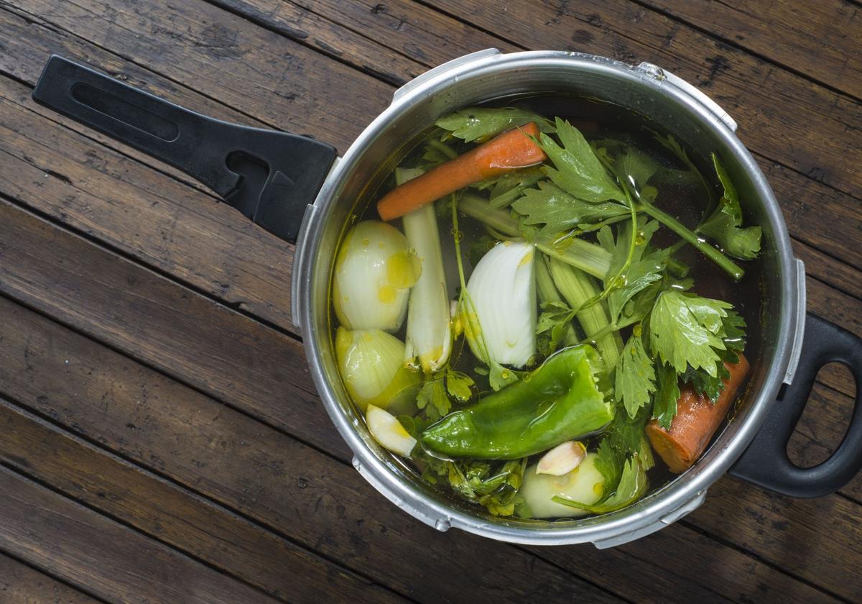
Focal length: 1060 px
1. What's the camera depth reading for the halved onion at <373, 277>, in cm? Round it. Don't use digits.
Fifty-four centimetres.
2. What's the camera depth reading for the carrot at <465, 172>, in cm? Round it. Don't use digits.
Fifty-three centimetres.
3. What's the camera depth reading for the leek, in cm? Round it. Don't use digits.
Fifty-four centimetres.
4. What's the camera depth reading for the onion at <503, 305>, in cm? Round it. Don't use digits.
Fifty-three centimetres.
